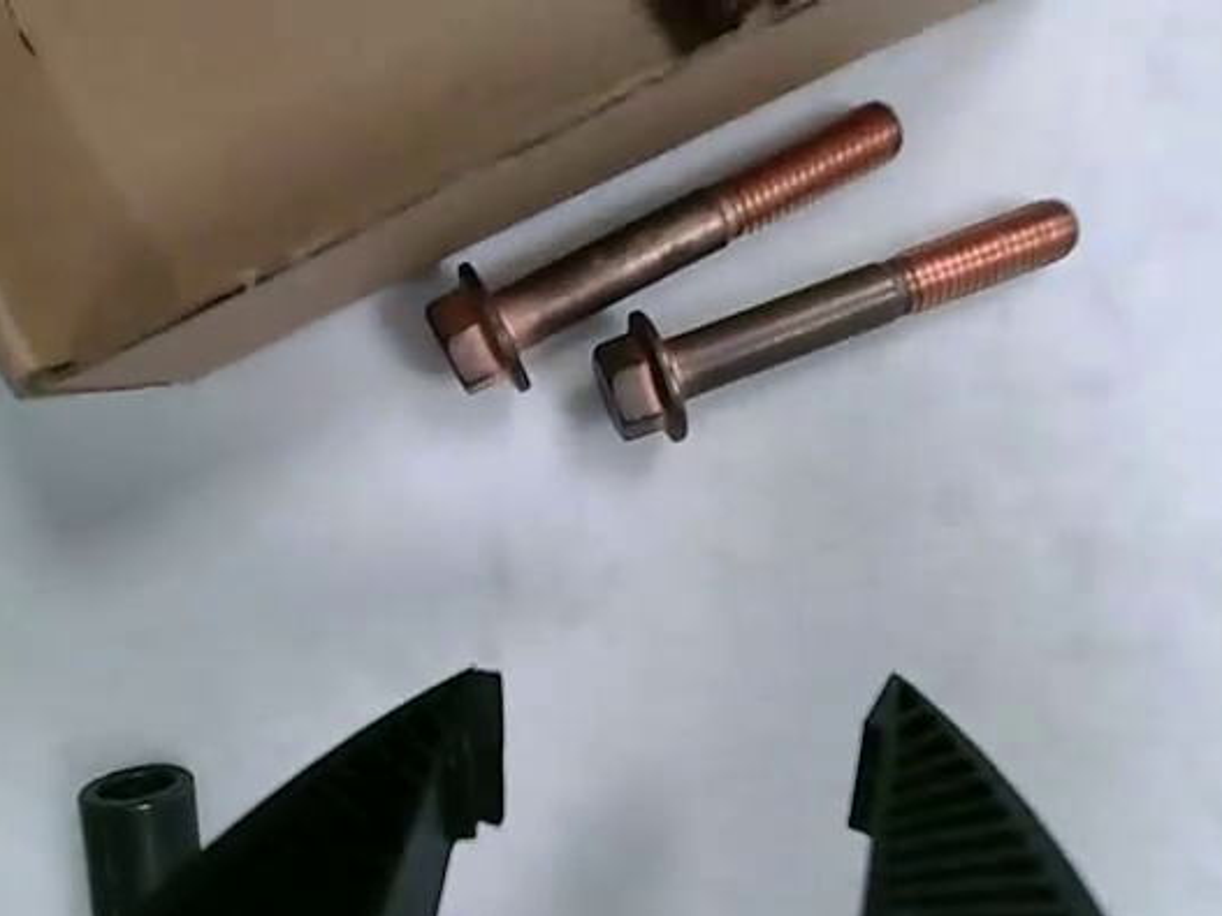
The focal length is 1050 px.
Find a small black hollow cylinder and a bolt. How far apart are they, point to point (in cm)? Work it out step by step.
Small black hollow cylinder: pixel (142, 833), depth ≈ 16.0 cm
Bolt: pixel (648, 376), depth ≈ 14.8 cm
Gap in the image plane ≈ 10.1 cm
Depth gap = 16.0 − 14.8 = 1.2 cm
Straight-line distance = √(gap in the image plane² + depth gap²) = √(10.1² + 1.2²) = 10.2 cm
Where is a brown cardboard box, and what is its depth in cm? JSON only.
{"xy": [151, 184], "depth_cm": 14.9}
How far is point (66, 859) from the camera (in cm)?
17.4
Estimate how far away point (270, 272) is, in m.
0.111
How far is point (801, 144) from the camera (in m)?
0.148
